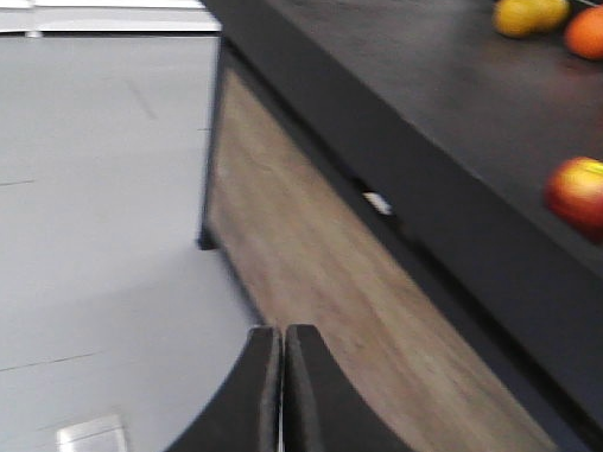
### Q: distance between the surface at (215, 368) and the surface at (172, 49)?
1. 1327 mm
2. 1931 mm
2

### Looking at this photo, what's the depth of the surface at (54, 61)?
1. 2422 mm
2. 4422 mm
1

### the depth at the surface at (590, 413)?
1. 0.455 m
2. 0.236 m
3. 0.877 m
1

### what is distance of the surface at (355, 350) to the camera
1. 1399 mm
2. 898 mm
2

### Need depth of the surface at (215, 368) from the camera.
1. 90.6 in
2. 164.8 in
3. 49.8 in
3

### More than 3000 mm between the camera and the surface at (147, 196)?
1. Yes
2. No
2

